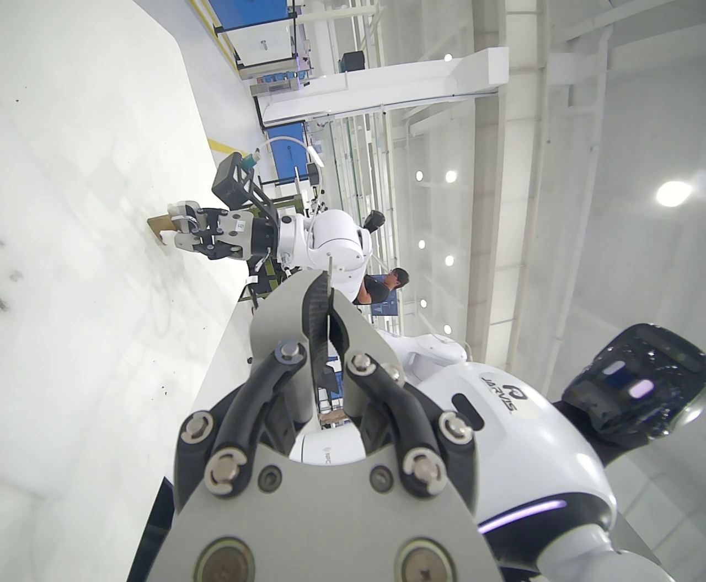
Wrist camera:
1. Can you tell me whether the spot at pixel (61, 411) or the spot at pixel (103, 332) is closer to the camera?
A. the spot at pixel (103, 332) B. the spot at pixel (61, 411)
B
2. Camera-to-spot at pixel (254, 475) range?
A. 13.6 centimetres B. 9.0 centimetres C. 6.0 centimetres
C
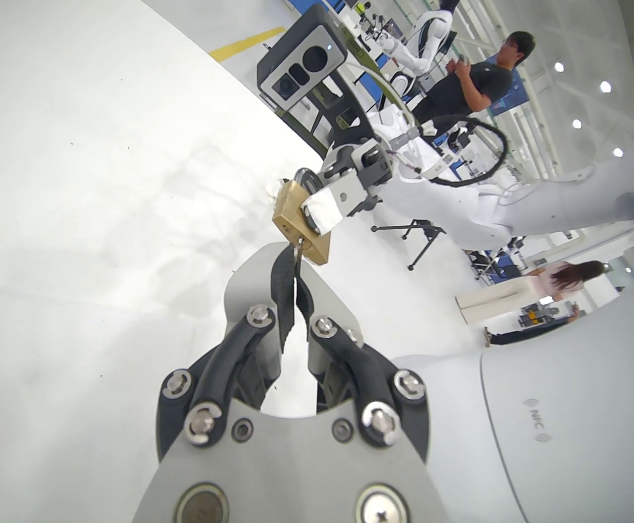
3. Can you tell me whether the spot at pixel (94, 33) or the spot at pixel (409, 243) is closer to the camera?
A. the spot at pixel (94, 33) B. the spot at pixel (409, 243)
A
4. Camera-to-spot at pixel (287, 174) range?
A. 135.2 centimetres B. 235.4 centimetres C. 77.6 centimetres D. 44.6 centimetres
D
